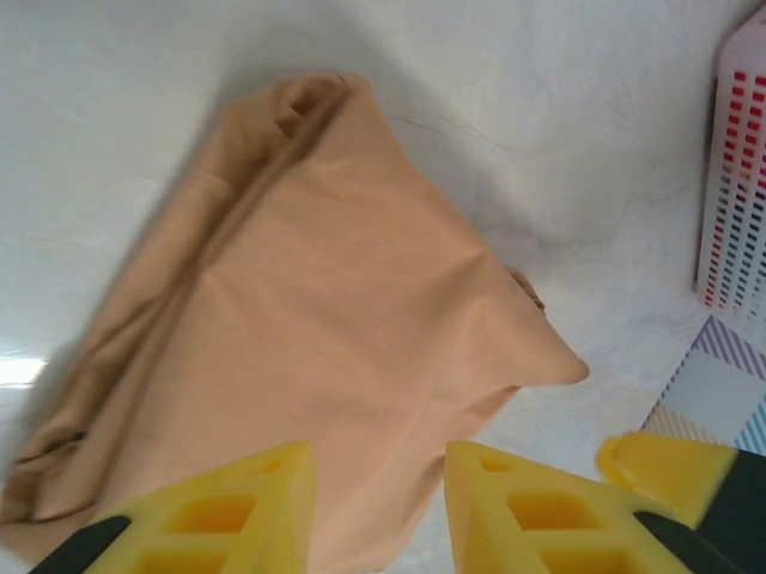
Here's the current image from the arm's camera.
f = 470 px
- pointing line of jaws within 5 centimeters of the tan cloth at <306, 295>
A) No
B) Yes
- B
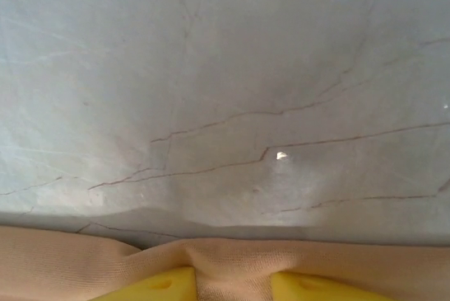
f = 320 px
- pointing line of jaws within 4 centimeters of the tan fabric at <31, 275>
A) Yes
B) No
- B
